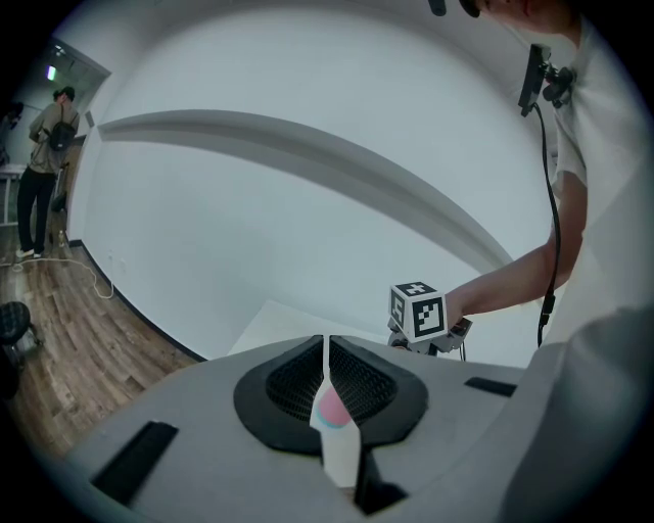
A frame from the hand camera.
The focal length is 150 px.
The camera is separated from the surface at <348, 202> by 68.4 cm.
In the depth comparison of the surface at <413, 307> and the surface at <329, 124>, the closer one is the surface at <413, 307>.
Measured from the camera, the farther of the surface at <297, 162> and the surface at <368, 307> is the surface at <368, 307>.
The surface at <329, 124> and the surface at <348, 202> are 34.2 cm apart.
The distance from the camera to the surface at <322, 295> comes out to 74.2 cm.
